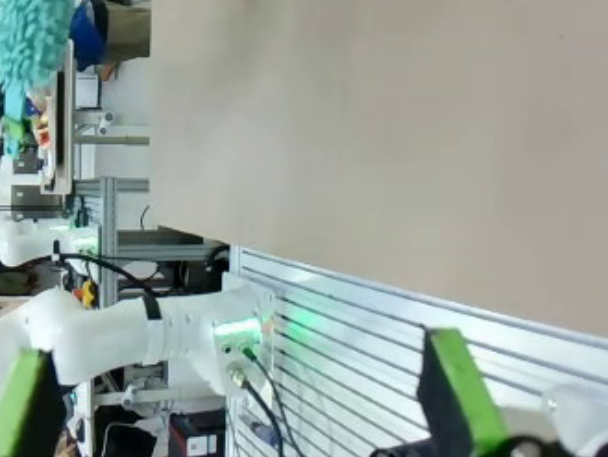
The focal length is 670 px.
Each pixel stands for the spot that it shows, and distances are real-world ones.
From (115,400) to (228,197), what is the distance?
1858 mm

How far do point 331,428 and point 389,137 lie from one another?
532 millimetres

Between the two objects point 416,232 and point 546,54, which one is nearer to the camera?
point 546,54

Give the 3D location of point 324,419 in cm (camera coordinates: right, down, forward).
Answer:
(3.5, 28.4, 97.4)

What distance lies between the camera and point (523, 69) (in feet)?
1.41

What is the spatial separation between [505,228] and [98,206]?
239.3 centimetres

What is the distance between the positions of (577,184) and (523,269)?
0.239 ft

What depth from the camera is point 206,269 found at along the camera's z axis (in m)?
2.71

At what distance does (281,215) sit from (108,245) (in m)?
1.86

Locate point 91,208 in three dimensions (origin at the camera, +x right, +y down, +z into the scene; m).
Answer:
(-0.908, -0.080, 2.757)

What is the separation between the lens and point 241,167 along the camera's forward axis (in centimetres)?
87.7

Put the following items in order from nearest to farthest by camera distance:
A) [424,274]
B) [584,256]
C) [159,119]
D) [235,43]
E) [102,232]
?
[584,256] < [424,274] < [235,43] < [159,119] < [102,232]

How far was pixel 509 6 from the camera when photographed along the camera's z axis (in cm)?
43.4

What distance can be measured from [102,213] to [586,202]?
2.33 m

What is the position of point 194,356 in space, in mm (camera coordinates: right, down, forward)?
(-181, 219, 1111)

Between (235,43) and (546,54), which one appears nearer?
(546,54)

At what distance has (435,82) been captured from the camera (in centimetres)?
51.2

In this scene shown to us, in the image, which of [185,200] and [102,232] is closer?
[185,200]

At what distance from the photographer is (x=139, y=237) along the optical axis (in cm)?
269.2

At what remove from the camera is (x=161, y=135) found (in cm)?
121.7

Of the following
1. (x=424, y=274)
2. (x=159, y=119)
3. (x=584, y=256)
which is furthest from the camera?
(x=159, y=119)

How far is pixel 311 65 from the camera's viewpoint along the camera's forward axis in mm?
691

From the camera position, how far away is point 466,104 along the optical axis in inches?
19.01
